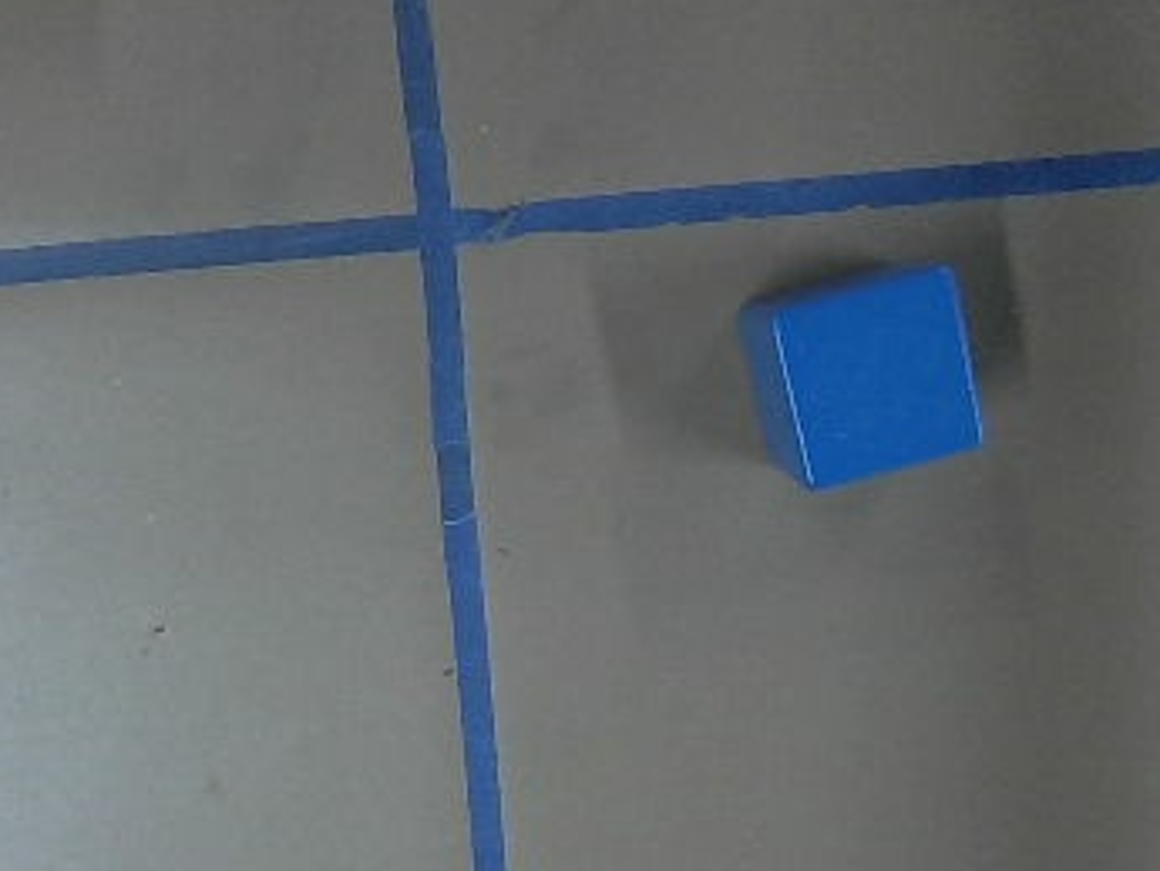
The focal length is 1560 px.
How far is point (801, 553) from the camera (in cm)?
47.1
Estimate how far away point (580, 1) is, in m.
0.432
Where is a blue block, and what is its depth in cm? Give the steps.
Location: (859, 364)
Endpoints: (756, 401), (970, 356)
Size in the image = sqrt((970 - 756)^2 + (401 - 356)^2) = 219 px
Actual size ≈ 5.8 cm
Depth = focal length * actual size / size in the image = 1560 * 5.8 / 219 = 41.3 cm
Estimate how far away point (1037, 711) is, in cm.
48.6
